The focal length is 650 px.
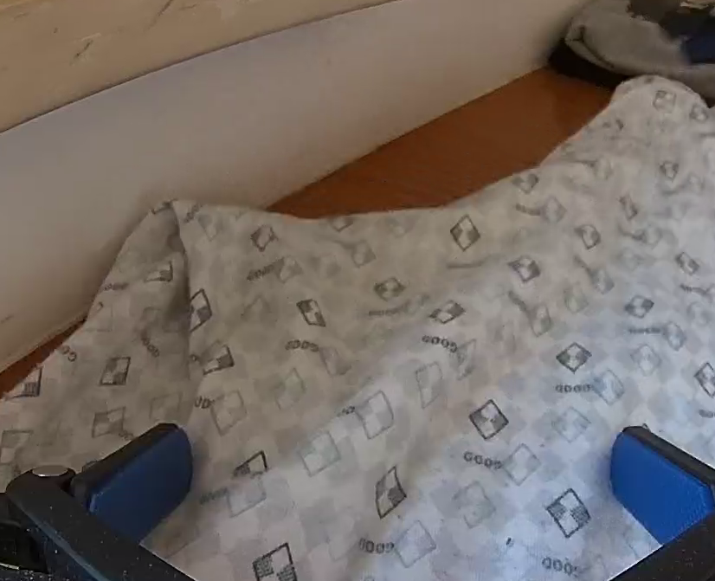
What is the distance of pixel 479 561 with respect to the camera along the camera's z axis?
12.5 centimetres

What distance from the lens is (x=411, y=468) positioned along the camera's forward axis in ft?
0.472

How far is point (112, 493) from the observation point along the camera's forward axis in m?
0.100

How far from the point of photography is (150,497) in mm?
114

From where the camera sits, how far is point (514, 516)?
0.438 ft

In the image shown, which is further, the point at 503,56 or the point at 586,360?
the point at 503,56

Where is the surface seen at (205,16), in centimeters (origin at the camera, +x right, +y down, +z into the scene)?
(-3.8, -6.7, 14.7)

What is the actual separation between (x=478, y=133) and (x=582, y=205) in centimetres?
10.5

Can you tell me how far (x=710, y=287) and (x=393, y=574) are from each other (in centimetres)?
14.8

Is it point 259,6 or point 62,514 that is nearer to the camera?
point 62,514

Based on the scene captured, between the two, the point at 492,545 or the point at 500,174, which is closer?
the point at 492,545

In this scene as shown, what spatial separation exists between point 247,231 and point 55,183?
6.5 centimetres

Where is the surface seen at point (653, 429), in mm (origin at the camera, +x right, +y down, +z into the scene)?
(77, 37, 153)

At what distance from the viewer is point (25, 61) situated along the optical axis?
113 mm

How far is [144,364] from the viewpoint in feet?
0.562

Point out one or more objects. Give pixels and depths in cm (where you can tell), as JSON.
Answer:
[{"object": "wooden table", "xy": [458, 152], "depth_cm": 30.1}, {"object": "white shirt", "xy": [475, 291], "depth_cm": 19.2}, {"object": "worn window sill", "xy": [42, 31]}]

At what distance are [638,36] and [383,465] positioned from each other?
402mm

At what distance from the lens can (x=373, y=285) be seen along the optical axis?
19.6cm
